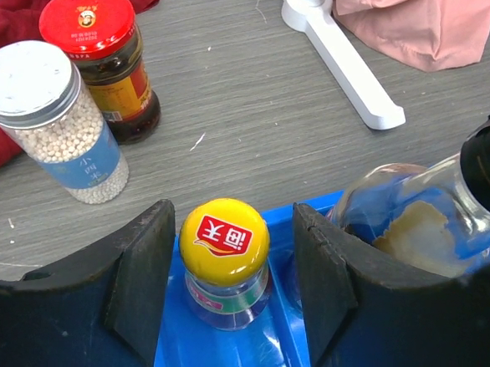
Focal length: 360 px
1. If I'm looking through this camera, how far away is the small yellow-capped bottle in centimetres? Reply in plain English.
Depth: 12.8 cm.
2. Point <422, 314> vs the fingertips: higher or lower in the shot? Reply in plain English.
In the shot, point <422, 314> appears lower than the fingertips.
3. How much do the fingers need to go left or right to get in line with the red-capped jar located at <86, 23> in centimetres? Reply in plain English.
10.2 cm left, approximately.
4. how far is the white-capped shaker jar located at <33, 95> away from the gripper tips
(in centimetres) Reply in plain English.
The fingertips are 14.3 cm from the white-capped shaker jar located at <33, 95>.
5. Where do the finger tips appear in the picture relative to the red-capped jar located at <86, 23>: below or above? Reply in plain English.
In the picture, the finger tips are below the red-capped jar located at <86, 23>.
